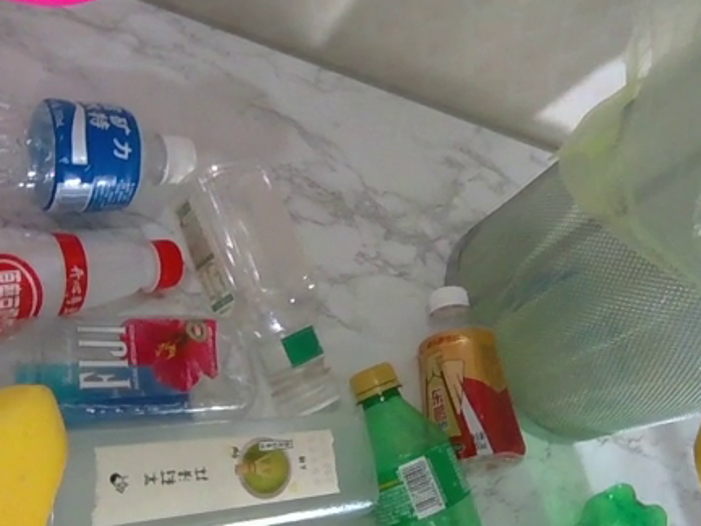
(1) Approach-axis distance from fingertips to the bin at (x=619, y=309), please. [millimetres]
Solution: 256
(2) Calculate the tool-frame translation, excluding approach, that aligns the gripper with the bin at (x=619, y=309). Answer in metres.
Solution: 0.150 right, 0.171 down
